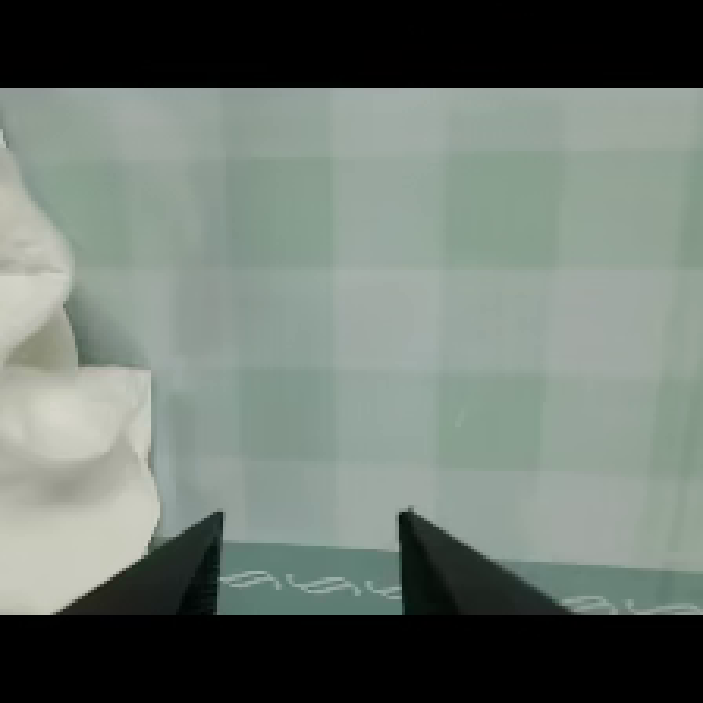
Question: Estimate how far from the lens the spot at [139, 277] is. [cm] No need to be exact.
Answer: Roughly 30 cm

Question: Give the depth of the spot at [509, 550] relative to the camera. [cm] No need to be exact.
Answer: Roughly 32 cm

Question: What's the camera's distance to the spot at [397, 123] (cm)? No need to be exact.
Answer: Roughly 27 cm

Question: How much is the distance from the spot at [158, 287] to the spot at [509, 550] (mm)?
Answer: Roughly 192 mm

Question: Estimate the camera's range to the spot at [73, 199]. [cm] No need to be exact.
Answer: Roughly 30 cm

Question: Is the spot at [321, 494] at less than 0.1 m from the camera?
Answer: No

